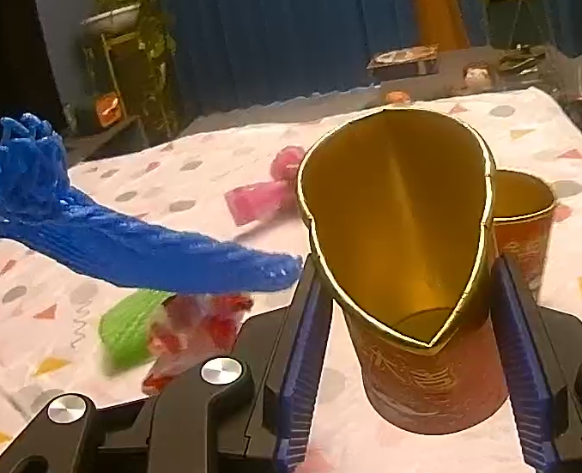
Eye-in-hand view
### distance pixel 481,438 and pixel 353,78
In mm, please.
3278

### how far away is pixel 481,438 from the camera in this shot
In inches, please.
9.2

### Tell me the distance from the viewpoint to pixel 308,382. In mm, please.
92

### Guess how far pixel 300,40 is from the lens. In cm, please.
325.8

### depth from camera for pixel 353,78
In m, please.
3.302

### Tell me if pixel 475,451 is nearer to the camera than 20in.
yes

